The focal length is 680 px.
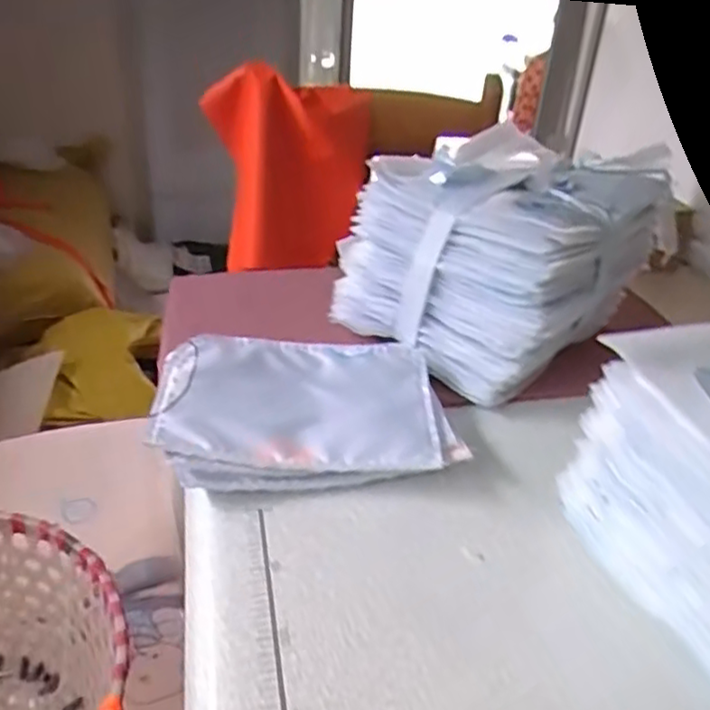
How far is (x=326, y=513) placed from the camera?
47.0 centimetres

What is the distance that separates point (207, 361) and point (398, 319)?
17.0cm

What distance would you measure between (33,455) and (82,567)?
0.49m

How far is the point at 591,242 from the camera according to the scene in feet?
1.78

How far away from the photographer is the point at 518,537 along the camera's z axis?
456mm

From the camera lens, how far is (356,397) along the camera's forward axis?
540mm

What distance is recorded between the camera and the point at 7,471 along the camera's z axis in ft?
3.73

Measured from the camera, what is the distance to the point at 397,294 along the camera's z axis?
0.60 meters

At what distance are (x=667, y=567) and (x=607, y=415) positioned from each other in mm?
93

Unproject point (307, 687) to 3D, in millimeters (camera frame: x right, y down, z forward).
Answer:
(-25, 178, 367)

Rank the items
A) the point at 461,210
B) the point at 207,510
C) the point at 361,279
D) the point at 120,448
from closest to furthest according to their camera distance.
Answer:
the point at 207,510 < the point at 461,210 < the point at 361,279 < the point at 120,448

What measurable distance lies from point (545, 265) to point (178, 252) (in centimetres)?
192.1

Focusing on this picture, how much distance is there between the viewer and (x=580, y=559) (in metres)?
0.45

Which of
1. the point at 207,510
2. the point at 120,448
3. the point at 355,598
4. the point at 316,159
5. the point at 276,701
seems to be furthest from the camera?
the point at 120,448

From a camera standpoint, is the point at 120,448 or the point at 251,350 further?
the point at 120,448

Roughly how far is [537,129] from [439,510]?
7.156 feet

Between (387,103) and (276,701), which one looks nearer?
(276,701)

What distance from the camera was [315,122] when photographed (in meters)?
0.98

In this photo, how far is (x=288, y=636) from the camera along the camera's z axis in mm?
393

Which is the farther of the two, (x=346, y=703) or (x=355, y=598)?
(x=355, y=598)

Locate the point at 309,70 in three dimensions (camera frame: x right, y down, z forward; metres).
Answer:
(-0.178, -1.107, 2.668)

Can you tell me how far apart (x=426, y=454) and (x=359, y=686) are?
0.551 ft

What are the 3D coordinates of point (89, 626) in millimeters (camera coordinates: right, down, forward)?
(-286, 293, 739)
